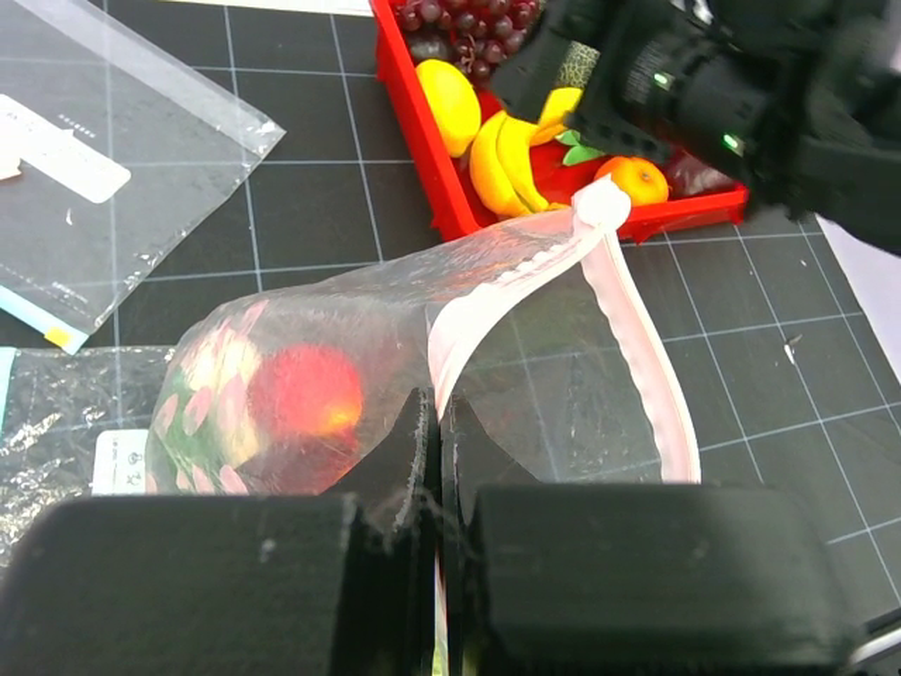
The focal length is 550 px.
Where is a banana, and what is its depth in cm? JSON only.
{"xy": [493, 186], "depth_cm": 48.7}
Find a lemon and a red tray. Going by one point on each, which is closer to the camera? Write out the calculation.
Lemon: pixel (452, 97), depth: about 49.5 cm
Red tray: pixel (461, 214), depth: about 43.1 cm
Comparison: 43.1 < 49.5
Closer: red tray
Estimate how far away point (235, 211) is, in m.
0.461
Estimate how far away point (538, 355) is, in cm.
22.1
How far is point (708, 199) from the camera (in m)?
0.520
